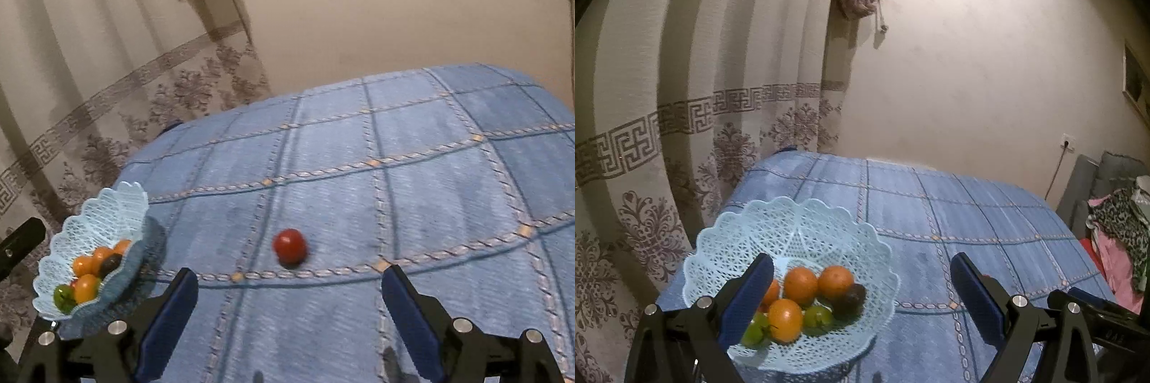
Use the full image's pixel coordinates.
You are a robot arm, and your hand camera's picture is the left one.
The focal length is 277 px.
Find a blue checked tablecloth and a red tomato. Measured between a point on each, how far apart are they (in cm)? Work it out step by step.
Blue checked tablecloth: at (427, 191), depth ≈ 24.0 cm
Red tomato: at (289, 246), depth ≈ 22.5 cm
Difference across the image ≈ 13.9 cm
Depth difference = 24.0 − 22.5 = 1.5 cm
Distance = √(difference across the image² + depth difference²) = √(13.9² + 1.5²) = 14.0 cm
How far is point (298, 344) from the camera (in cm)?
17.7
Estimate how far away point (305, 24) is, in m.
0.967
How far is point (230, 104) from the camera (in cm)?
107.2
